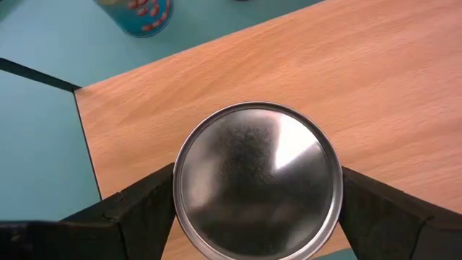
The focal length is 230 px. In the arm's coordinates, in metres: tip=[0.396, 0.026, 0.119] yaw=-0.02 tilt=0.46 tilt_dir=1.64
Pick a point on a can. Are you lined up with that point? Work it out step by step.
Can: at (258, 179)
Going straight down, the gripper lands at: (254, 173)
Offset right in the picture ≈ 0.000 m
Offset up in the picture ≈ -0.001 m
Picture right, in the arm's axes = (cos(yaw), sin(yaw)) = (cos(-0.02), sin(-0.02)) = (1.000, -0.020)
Picture up, in the arm's axes = (-sin(yaw), cos(yaw)) = (0.020, 1.000)
Move = offset right × picture right + offset up × picture up = 0.000 × (1.000, -0.020) + (-0.001) × (0.020, 1.000) = (0.000, -0.001) m
Target = tip + move = (0.396, 0.026) + (0.000, -0.001) = (0.396, 0.025) m
Length of the move = √(0.000² + (-0.001)²) = 0.001 m
Lined up (within 0.02 m)? 0.001 < 0.02, so yes
